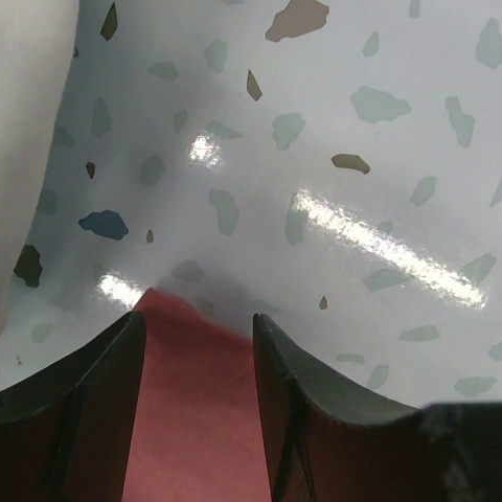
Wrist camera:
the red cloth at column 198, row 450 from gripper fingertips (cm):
6.5
